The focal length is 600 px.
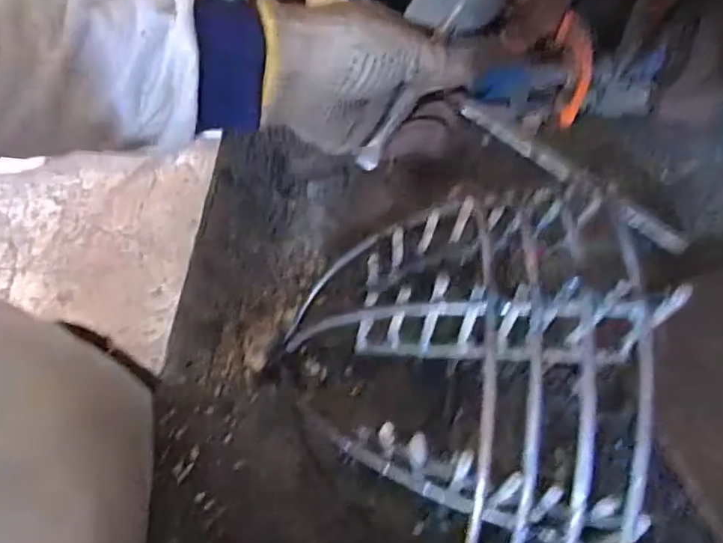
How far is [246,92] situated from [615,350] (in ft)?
0.813

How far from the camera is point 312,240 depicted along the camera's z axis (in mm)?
414

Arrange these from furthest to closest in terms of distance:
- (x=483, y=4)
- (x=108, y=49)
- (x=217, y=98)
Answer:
(x=483, y=4) > (x=217, y=98) > (x=108, y=49)

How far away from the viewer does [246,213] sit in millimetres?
423

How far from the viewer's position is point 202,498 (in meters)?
0.338

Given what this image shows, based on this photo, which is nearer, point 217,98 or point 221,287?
point 217,98

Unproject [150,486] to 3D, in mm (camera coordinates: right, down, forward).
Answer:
(-118, 120, 333)

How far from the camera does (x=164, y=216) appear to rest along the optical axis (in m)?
1.506

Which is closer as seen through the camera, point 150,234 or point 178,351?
point 178,351

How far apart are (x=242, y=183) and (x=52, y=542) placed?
267mm

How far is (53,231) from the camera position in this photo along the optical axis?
149.4 cm

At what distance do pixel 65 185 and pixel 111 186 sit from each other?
5.15 inches

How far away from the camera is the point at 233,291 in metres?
0.394

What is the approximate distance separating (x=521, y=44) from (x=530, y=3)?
0.252 ft

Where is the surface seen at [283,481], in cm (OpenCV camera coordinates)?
(-4.6, 12.2, 34.7)

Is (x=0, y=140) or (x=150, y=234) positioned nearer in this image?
(x=0, y=140)

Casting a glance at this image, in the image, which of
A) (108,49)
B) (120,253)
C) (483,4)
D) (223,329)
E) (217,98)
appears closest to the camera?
(108,49)

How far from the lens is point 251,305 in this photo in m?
0.390

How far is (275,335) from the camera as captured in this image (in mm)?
383

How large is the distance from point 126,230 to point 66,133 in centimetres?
124.5

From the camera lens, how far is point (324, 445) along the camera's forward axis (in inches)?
14.06

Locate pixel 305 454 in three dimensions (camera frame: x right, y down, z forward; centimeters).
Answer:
(-3.3, 10.9, 35.4)

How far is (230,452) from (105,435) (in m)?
0.078
